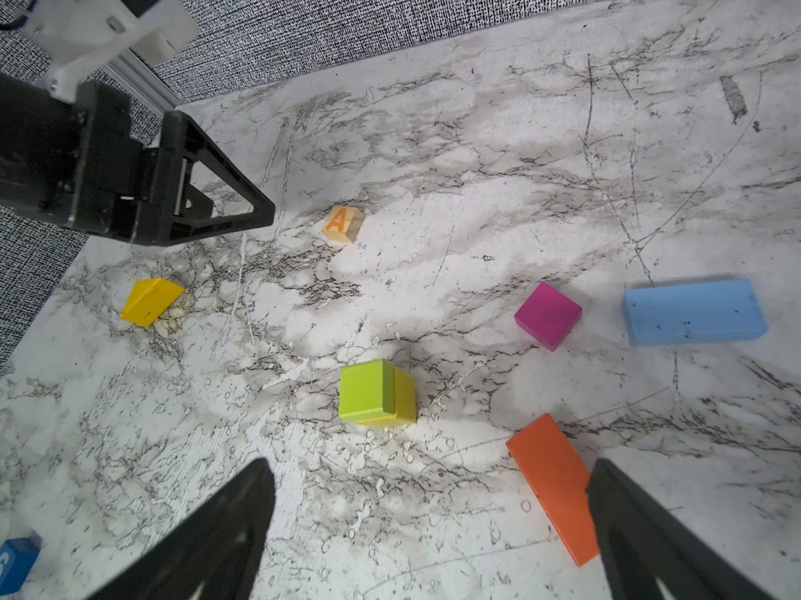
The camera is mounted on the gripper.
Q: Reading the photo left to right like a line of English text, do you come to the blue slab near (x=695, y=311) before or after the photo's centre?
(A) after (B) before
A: (A)
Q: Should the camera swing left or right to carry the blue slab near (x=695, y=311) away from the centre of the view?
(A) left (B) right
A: (A)
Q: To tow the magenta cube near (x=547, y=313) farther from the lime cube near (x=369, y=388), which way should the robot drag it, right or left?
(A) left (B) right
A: (B)
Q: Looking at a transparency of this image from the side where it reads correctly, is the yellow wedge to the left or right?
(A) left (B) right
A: (A)
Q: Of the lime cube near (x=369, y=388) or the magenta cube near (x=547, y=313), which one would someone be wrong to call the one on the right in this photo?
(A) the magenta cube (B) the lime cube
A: (B)
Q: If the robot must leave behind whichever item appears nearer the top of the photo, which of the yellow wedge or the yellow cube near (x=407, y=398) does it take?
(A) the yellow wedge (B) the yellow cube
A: (B)
